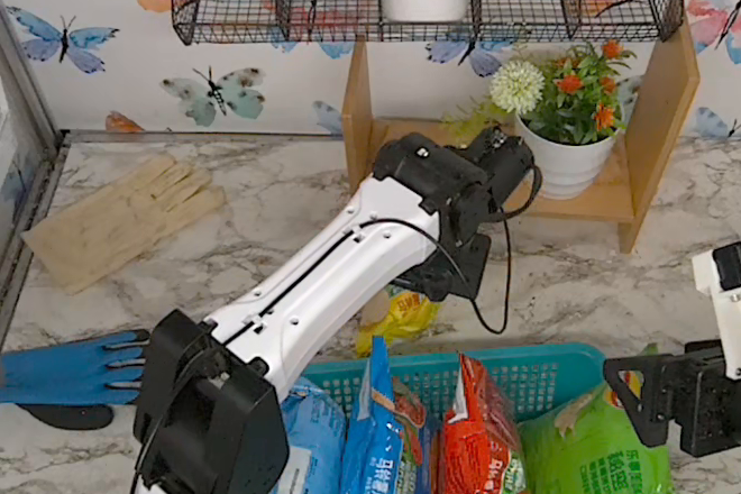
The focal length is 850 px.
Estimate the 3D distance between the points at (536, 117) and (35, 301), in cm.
66.2
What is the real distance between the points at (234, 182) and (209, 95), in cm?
13.3
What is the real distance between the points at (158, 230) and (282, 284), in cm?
60.8
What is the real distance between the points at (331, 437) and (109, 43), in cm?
66.9
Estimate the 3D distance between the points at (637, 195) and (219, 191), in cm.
55.7
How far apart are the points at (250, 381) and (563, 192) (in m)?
0.626
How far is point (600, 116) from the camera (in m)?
0.973
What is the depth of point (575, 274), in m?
1.082
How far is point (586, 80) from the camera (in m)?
0.971
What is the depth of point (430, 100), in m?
1.159
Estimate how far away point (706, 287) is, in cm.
60.2
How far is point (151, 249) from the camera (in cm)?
110.0
